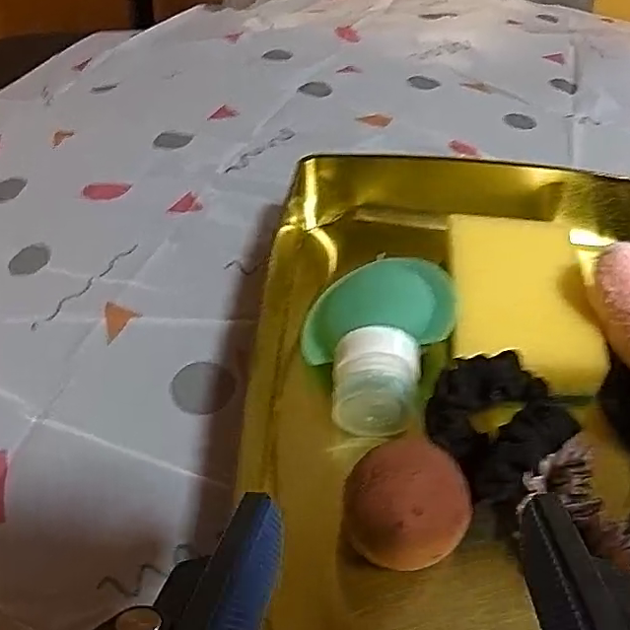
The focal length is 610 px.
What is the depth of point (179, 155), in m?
0.405
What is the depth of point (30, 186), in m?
0.373
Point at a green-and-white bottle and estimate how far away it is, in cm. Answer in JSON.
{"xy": [378, 335], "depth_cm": 25.5}
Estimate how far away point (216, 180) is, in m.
0.387
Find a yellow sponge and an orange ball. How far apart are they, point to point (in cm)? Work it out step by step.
Yellow sponge: at (517, 298), depth: about 27.9 cm
Orange ball: at (407, 503), depth: about 18.8 cm
Difference in the image plane: about 8.9 cm
Depth difference = 27.9 - 18.8 = 9.1 cm
Total distance = sqrt(difference in the image plane^2 + depth difference^2) = sqrt(8.9^2 + 9.1^2) = 12.7 cm
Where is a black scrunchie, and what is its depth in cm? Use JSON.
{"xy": [498, 426], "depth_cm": 23.5}
